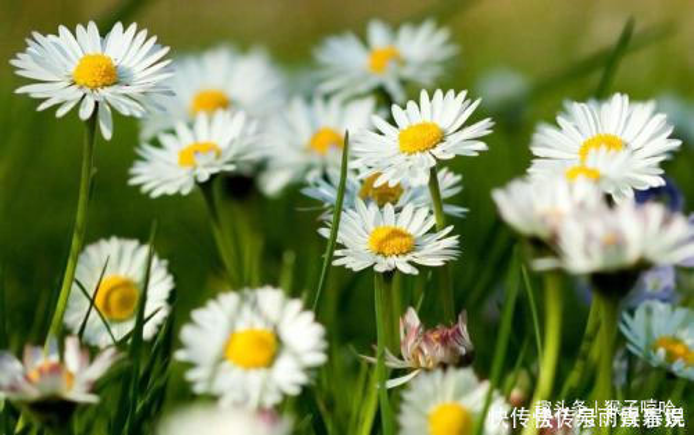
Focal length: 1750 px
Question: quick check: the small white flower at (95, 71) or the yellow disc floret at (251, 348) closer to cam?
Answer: The yellow disc floret sits closer.

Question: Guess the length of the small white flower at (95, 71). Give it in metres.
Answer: 0.026 m or so.

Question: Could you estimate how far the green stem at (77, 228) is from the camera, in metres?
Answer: Roughly 0.267 m.

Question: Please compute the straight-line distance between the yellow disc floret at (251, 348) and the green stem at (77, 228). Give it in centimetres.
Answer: About 4.3 cm apart.

